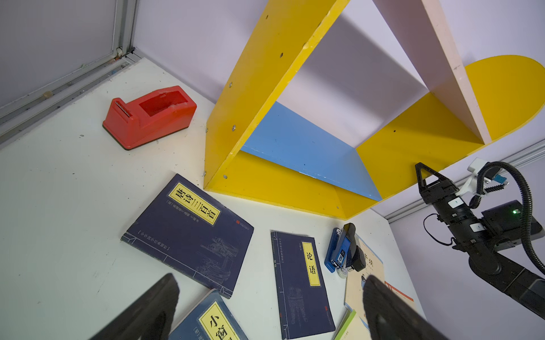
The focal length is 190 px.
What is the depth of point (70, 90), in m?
0.378
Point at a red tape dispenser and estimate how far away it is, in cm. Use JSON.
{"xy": [140, 121], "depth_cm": 33.7}
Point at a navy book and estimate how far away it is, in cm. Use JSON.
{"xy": [186, 230], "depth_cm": 33.5}
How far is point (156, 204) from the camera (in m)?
0.326
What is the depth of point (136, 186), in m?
0.331
